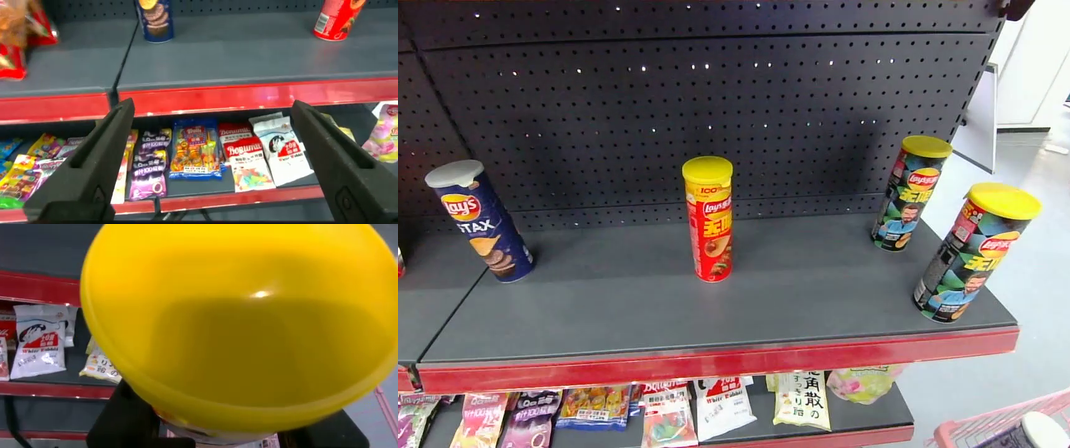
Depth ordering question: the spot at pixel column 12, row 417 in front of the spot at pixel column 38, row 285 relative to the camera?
No.
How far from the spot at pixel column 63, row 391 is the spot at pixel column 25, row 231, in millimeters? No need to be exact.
451mm.
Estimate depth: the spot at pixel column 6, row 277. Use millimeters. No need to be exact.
299mm.
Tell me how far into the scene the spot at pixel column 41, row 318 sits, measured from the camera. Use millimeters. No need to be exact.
668mm.
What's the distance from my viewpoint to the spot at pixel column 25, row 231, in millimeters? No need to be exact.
348mm.
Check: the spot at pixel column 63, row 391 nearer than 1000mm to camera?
Yes.
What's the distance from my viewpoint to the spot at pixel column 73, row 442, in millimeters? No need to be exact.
951mm.
